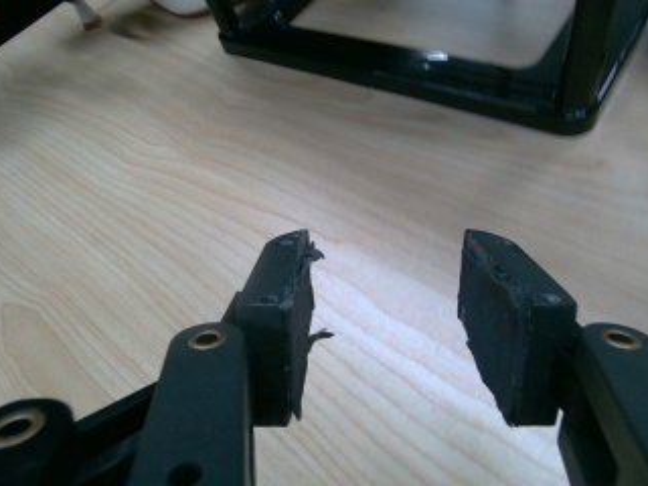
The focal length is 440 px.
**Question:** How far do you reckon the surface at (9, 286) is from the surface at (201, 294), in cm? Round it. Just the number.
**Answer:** 13

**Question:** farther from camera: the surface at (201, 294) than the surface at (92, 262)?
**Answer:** Nope.

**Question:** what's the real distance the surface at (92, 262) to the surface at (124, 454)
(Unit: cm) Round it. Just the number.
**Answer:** 22

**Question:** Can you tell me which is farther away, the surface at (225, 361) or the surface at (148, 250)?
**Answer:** surface at (148, 250)

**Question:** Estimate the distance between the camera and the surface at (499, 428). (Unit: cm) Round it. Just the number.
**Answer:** 15

